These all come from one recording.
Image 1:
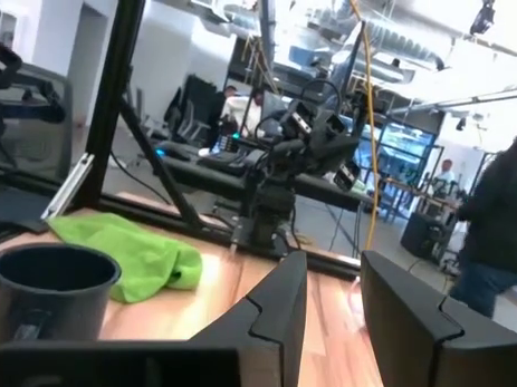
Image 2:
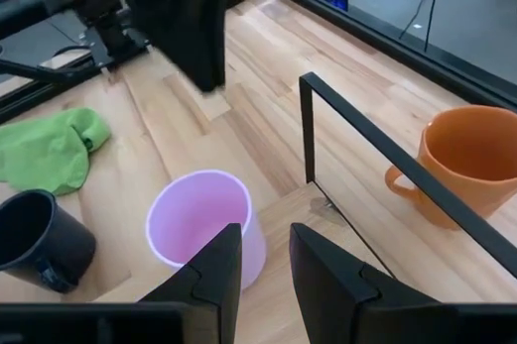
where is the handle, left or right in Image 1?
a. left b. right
a
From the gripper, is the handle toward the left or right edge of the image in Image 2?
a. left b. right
b
